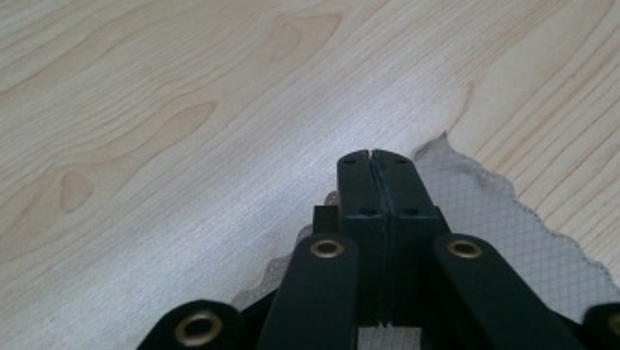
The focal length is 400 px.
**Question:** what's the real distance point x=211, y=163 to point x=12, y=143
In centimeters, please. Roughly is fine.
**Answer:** 8 centimeters

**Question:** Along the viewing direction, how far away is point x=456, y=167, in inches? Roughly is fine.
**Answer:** 6 inches

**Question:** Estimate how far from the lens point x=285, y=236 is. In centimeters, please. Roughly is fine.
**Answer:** 14 centimeters

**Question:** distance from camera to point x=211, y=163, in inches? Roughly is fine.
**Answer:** 6 inches

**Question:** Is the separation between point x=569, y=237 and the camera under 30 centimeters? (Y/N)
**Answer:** Y

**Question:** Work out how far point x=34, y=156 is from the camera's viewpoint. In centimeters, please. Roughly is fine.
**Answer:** 15 centimeters

